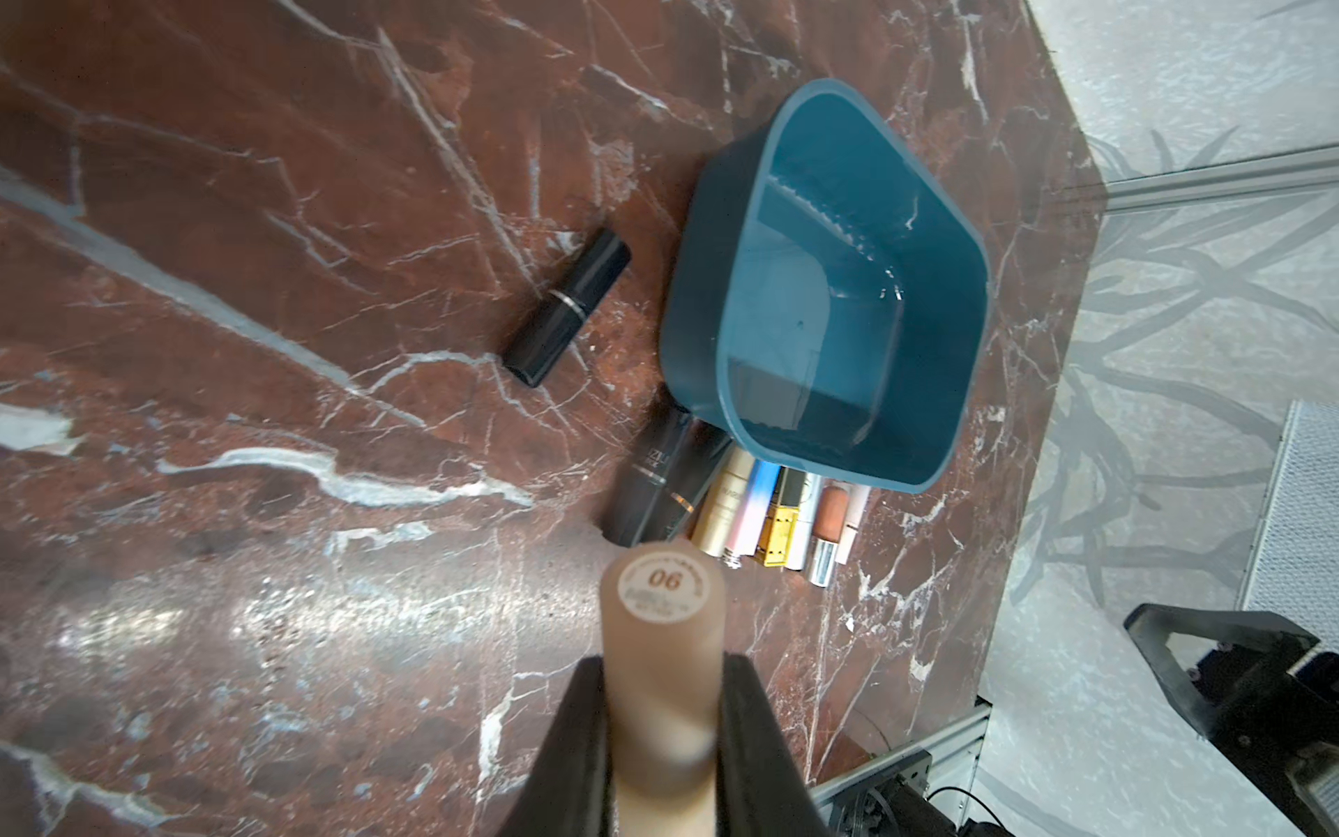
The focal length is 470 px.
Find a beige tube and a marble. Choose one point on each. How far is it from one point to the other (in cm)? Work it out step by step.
Beige tube: pixel (662, 588), depth ≈ 7.4 cm
Marble: pixel (304, 553), depth ≈ 17.6 cm
Offset across the image ≈ 13.8 cm
Depth offset = 17.6 - 7.4 = 10.2 cm
Total distance = sqrt(offset across the image^2 + depth offset^2) = sqrt(13.8^2 + 10.2^2) = 17.2 cm
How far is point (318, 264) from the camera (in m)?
0.17
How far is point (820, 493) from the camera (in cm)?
35.8
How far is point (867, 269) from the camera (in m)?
0.35
